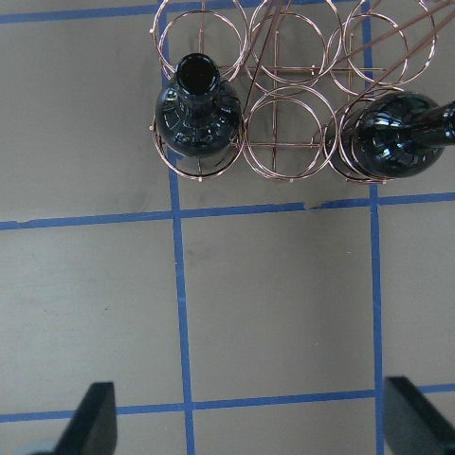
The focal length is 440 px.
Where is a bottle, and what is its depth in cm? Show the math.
Location: (197, 118)
Edge pixels: (160, 134), (229, 84)
Size in the image = √((229 - 160)² + (134 - 84)²) = 85 px
Real size ≈ 6.9 cm
Distance = focal length · real size / size in the image = 440 · 6.9 / 85 = 35.7 cm
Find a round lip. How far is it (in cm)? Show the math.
Location: (197, 75)
Edge pixels: (187, 55), (206, 92)
Size in the image = √((206 - 187)² + (92 - 55)²) = 42 px
Real size ≈ 2.5 cm
Distance = focal length · real size / size in the image = 440 · 2.5 / 42 = 26.2 cm
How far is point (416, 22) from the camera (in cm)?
51.2
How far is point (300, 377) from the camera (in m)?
0.545
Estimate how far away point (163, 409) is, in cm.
54.5
